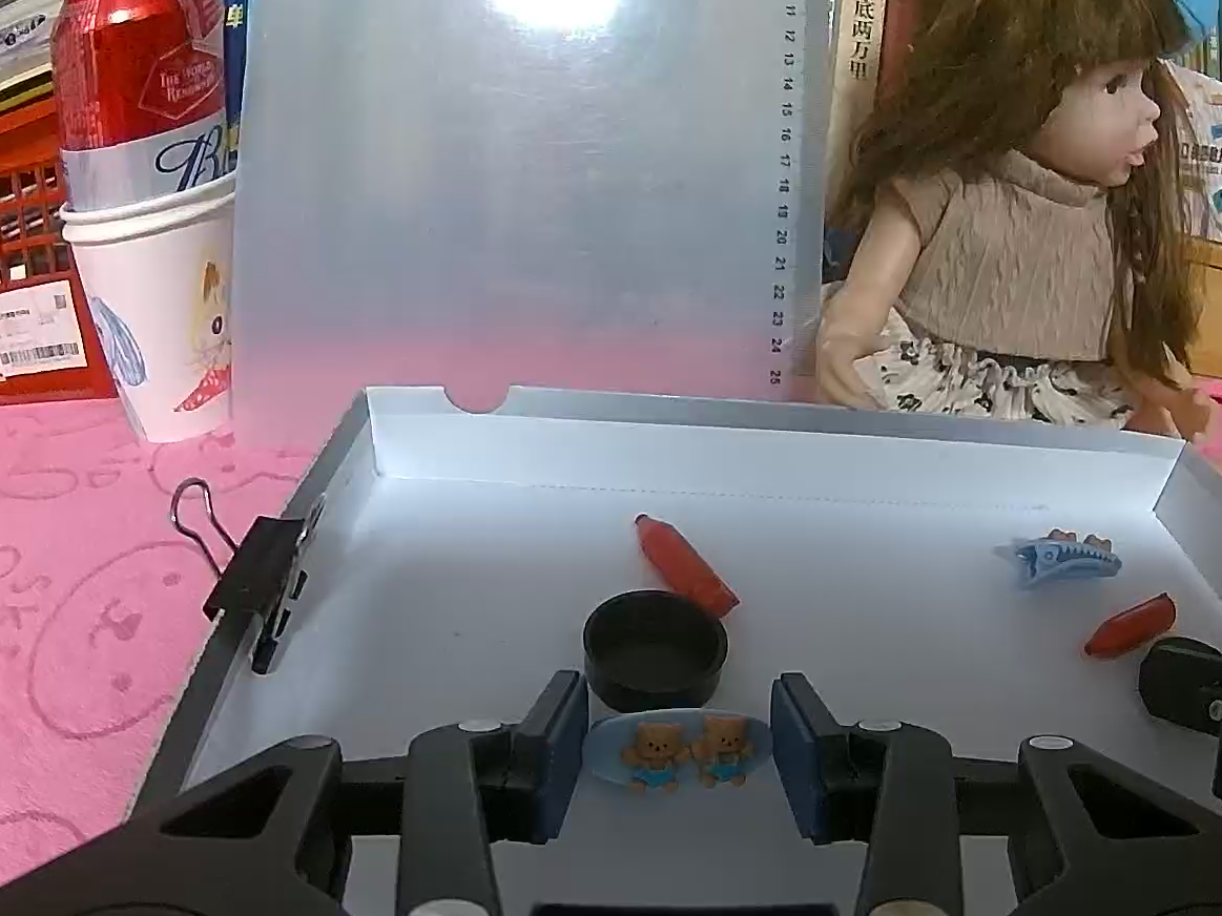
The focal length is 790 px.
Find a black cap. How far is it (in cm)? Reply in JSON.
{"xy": [655, 648], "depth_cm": 18.2}
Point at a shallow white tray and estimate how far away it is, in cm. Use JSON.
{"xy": [794, 483], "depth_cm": 24.9}
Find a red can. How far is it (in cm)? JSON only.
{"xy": [142, 61], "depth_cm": 17.7}
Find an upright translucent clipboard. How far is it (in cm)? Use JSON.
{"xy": [521, 158], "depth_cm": 26.1}
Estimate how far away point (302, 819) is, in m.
0.07
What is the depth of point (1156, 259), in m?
0.28
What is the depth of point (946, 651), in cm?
20.2
